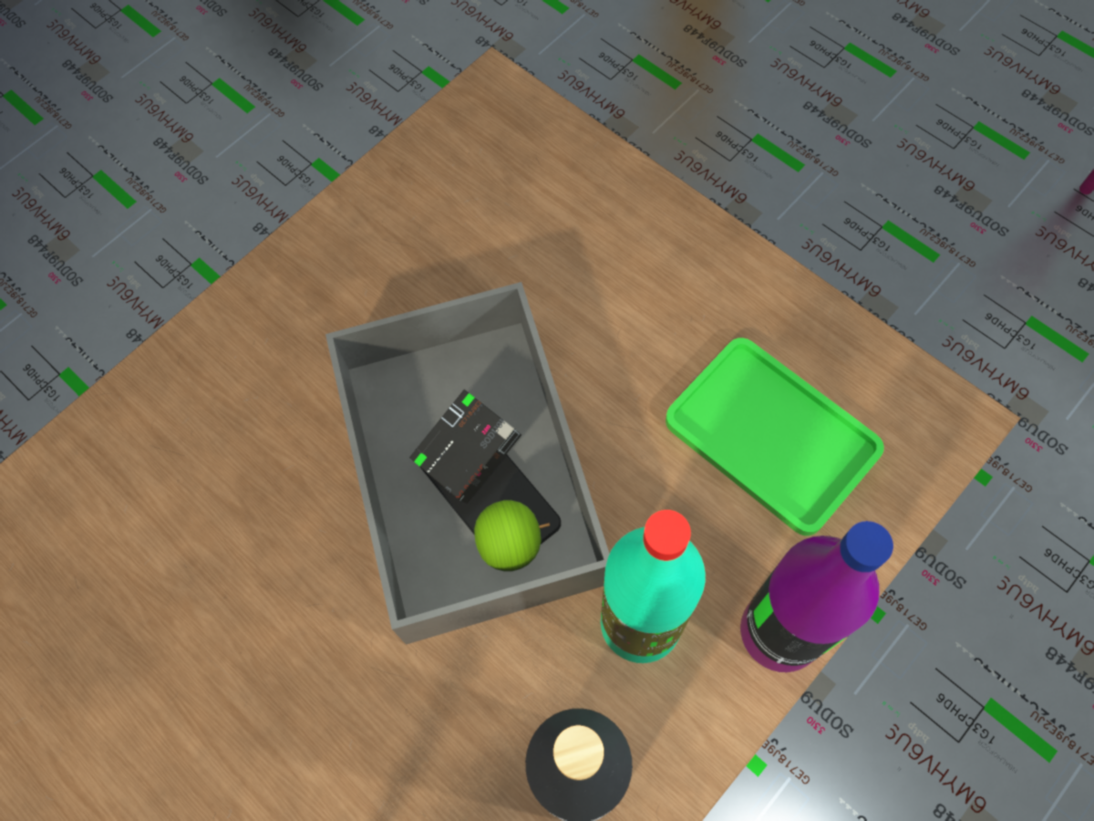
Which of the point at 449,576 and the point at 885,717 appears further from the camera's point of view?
the point at 885,717

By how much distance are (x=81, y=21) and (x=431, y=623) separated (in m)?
2.21

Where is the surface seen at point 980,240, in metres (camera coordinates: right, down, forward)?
(0.930, -0.365, 2.104)

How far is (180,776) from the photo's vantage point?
2.872ft

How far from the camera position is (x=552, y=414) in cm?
97.9

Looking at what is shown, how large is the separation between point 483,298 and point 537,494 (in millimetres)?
202

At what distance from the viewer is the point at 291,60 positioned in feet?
7.74

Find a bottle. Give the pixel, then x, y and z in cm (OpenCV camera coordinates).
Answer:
(578, 764), at (1.9, 21.2, 58.6)

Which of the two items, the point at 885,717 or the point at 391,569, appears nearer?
the point at 391,569

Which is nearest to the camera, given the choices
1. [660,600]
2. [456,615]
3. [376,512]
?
[660,600]

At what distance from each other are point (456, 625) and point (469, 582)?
0.05 metres

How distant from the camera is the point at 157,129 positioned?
229.0 cm

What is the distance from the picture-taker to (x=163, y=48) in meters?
2.39

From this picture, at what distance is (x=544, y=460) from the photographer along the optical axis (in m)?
0.98

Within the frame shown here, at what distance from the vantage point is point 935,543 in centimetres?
184.8

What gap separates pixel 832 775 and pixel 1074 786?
0.41 metres

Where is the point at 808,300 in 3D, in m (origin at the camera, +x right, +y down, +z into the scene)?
(0.279, -0.117, 1.046)

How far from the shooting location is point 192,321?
1.06 meters
